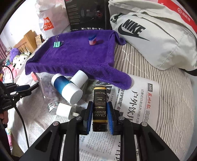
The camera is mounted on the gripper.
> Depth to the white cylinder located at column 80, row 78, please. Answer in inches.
6.0 inches.
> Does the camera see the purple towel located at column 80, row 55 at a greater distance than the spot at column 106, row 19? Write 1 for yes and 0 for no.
0
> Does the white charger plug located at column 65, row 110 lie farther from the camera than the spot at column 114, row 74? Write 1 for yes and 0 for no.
0
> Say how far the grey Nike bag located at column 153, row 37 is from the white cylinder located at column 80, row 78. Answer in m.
Around 0.213 metres.
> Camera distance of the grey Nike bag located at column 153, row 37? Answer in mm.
It's about 132 millimetres away.
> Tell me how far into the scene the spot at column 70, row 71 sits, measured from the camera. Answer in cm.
17.0 centimetres or so.
